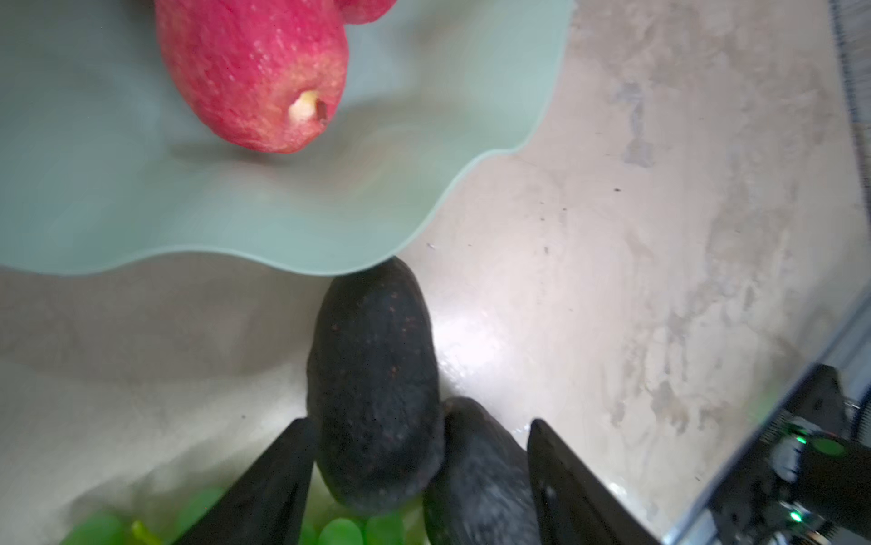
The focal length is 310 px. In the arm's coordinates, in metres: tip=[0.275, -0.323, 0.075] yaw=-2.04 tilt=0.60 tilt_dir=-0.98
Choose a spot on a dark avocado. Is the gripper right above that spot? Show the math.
Dark avocado: pixel (373, 369)
Where the gripper would land: (405, 422)
Error right in the image: about -0.011 m
Error up in the image: about 0.018 m
Image right, in the arm's axes = (cos(yaw), sin(yaw)) = (cos(-2.04), sin(-2.04)) = (-0.452, -0.892)
Image up, in the arm's axes = (-sin(yaw), cos(yaw)) = (0.892, -0.452)
Move = error right * image right + error up * image up = -0.011 * (-0.452, -0.892) + 0.018 * (0.892, -0.452) = (0.021, 0.002) m
Target = tip + move = (0.275, -0.323) + (0.021, 0.002) = (0.296, -0.321) m
Length of the move = sqrt(0.021^2 + 0.002^2) = 0.021 m
Lined up (within 0.02 m)? 0.021 >= 0.02, so no
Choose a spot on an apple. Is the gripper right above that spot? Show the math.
Apple: pixel (255, 57)
Where the gripper would land: (405, 422)
Error right in the image: about -0.048 m
Error up in the image: about 0.107 m
Image right, in the arm's axes = (cos(yaw), sin(yaw)) = (cos(-2.04), sin(-2.04)) = (-0.452, -0.892)
Image up, in the arm's axes = (-sin(yaw), cos(yaw)) = (0.892, -0.452)
Move = error right * image right + error up * image up = -0.048 * (-0.452, -0.892) + 0.107 * (0.892, -0.452) = (0.117, -0.006) m
Target = tip + move = (0.275, -0.323) + (0.117, -0.006) = (0.392, -0.329) m
Length of the move = sqrt(0.117^2 + (-0.006)^2) = 0.117 m
Lined up (within 0.02 m)? 0.117 >= 0.02, so no
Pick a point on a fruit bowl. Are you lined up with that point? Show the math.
Fruit bowl: pixel (122, 186)
Where the gripper would land: (405, 422)
Error right in the image: about -0.083 m
Error up in the image: about 0.071 m
Image right, in the arm's axes = (cos(yaw), sin(yaw)) = (cos(-2.04), sin(-2.04)) = (-0.452, -0.892)
Image up, in the arm's axes = (-sin(yaw), cos(yaw)) = (0.892, -0.452)
Move = error right * image right + error up * image up = -0.083 * (-0.452, -0.892) + 0.071 * (0.892, -0.452) = (0.101, 0.042) m
Target = tip + move = (0.275, -0.323) + (0.101, 0.042) = (0.376, -0.281) m
Length of the move = sqrt(0.101^2 + 0.042^2) = 0.109 m
Lined up (within 0.02 m)? 0.109 >= 0.02, so no
